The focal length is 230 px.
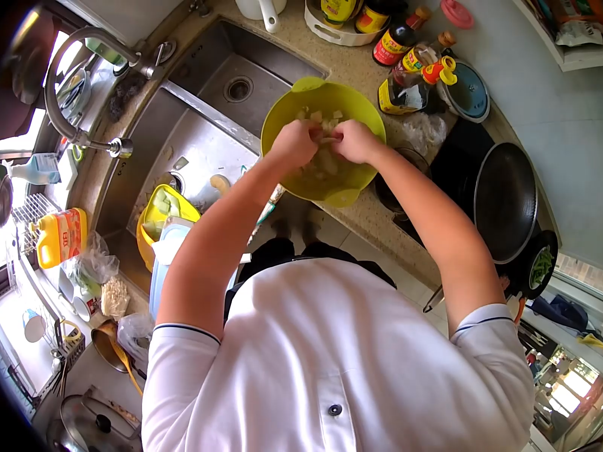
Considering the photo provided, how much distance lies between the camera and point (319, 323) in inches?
10.37

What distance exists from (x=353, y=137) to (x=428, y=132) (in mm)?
248

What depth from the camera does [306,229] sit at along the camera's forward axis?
1.301m

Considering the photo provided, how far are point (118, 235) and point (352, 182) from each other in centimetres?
88.0

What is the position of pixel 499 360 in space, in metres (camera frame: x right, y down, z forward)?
(0.202, 0.145, 0.143)

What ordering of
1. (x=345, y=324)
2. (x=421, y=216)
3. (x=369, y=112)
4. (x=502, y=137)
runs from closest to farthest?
(x=345, y=324) < (x=421, y=216) < (x=369, y=112) < (x=502, y=137)

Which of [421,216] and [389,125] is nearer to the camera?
[421,216]

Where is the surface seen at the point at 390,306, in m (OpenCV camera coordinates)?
(0.118, 0.110, 0.283)

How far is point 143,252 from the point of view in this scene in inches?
26.04

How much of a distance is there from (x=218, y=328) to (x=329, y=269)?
196 millimetres

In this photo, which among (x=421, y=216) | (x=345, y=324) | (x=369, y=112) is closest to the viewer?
(x=345, y=324)

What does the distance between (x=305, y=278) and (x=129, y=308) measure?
644 millimetres

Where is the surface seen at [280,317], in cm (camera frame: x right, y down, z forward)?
(-2.8, 11.8, 28.1)

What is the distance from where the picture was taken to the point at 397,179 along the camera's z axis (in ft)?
1.085

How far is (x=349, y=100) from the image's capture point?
0.409 metres

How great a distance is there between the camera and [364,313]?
27.2 centimetres

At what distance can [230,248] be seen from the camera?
304 millimetres

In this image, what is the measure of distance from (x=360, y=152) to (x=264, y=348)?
0.330 metres

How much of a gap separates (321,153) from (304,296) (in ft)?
1.030

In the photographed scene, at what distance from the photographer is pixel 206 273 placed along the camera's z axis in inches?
10.31

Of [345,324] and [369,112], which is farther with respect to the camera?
[369,112]

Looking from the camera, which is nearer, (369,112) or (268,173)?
(268,173)

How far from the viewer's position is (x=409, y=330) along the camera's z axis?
228 mm
